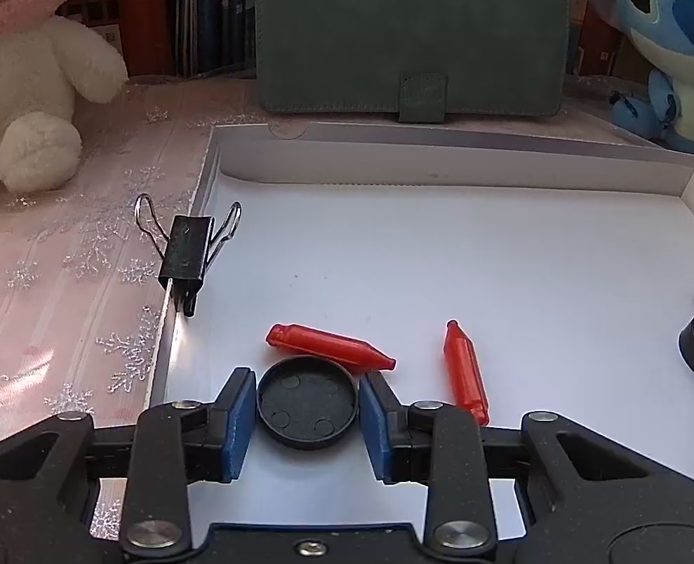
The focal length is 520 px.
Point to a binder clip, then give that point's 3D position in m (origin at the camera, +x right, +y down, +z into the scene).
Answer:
[187,251], at (-0.055, -0.010, 0.175)

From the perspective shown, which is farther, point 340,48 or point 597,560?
point 340,48

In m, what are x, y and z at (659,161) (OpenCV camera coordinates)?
(0.196, -0.072, 0.278)

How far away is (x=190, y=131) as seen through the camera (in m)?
0.296

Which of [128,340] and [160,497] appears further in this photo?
[128,340]

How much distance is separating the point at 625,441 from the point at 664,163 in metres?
0.195

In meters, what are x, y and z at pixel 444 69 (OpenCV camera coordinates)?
(0.065, -0.137, 0.317)

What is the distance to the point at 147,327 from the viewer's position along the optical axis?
19.2 centimetres

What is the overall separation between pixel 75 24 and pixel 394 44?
197mm

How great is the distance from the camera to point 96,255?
0.216m

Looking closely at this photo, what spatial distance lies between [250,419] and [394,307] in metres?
0.093

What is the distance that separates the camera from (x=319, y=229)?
0.240 metres

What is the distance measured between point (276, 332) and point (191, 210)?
0.058m

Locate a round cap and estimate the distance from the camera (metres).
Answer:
(307, 405), 0.171 metres

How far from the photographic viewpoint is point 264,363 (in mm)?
183

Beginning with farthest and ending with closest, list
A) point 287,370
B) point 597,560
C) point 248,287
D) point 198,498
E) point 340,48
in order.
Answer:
1. point 340,48
2. point 248,287
3. point 287,370
4. point 198,498
5. point 597,560

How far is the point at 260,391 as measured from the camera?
6.58 inches

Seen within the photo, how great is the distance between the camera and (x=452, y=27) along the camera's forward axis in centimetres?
30.3

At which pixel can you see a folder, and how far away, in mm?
[412,17], 296 mm

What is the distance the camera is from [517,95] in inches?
13.09
